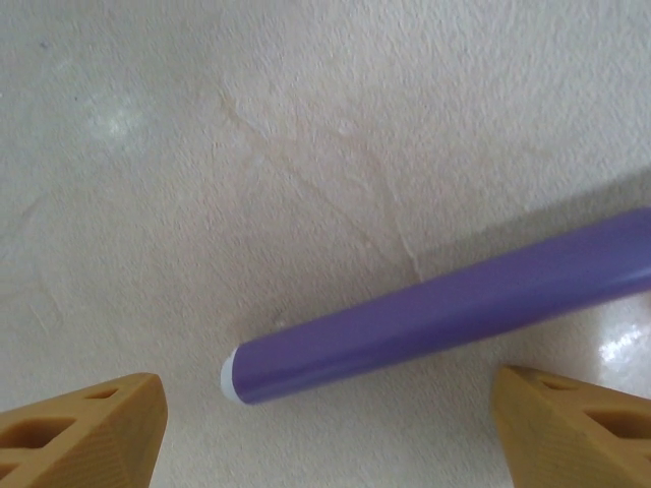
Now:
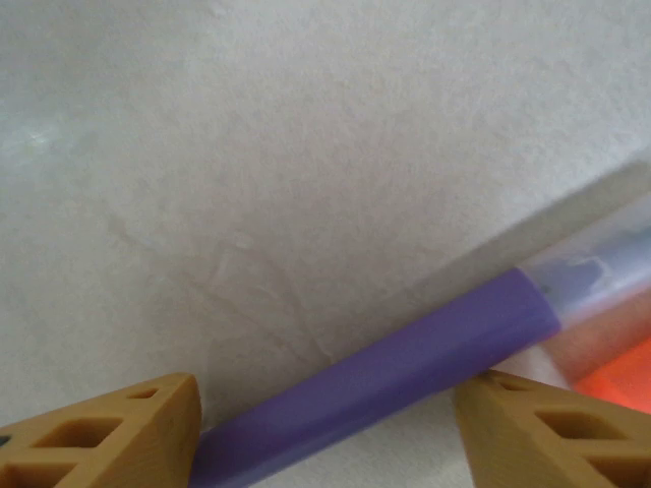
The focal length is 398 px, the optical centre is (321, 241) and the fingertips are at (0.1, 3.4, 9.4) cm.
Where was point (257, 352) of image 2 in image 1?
[341, 246]
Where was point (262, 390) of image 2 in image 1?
[340, 287]
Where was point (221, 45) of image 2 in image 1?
out of view
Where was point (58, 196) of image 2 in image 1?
[180, 73]
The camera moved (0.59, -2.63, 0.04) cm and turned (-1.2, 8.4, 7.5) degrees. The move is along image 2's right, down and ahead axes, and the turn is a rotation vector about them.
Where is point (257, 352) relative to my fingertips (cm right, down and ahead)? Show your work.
In image 1: (341, 246)
Lens distortion: small
Without the rotation = (341, 246) rotated by (1.2, -8.4, -7.5) degrees = (283, 239)
Shift in y = 239 - 352 = -113 px
Pixels from centre = 239 - 241 = -2 px
Depth = (focal length * move down - pixels from centre * move ahead) / shift = (398 * (-2.63) - (-2) * 0.04) / (-113) = (-1046.74 - (-0.08)) / (-113) = -1046.66 / (-113) = 9.3 cm
Right of the camera = (x - centre x) * depth / focal length = (257 - 321) * 9.3 / 398 = -1.5 cm
Down from the camera = (y - centre y) * depth / focal length = (352 - 241) * 9.3 / 398 = 2.6 cm
Offset = (right, down, depth) - fingertips = (-1.5, 2.6, 9.3) - (0.1, 3.4, 9.4) = (-1.6, -0.8, -0.1) cm
Between the fingers? yes
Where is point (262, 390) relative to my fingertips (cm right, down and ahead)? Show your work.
In image 1: (340, 287)
Lens distortion: small
Without the rotation = (340, 287) rotated by (1.2, -8.4, -7.5) degrees = (287, 280)
Shift in y = 280 - 390 = -110 px
Pixels from centre = 280 - 241 = 39 px
Depth = (focal length * move down - pixels from centre * move ahead) / shift = (398 * (-2.63) - 39 * 0.04) / (-110) = (-1046.74 - 1.56) / (-110) = -1048.3 / (-110) = 9.5 cm
Right of the camera = (x - centre x) * depth / focal length = (262 - 321) * 9.5 / 398 = -1.4 cm
Down from the camera = (y - centre y) * depth / focal length = (390 - 241) * 9.5 / 398 = 3.6 cm
Offset = (right, down, depth) - fingertips = (-1.4, 3.6, 9.5) - (0.1, 3.4, 9.4) = (-1.5, 0.2, 0.1) cm
Between the fingers? yes
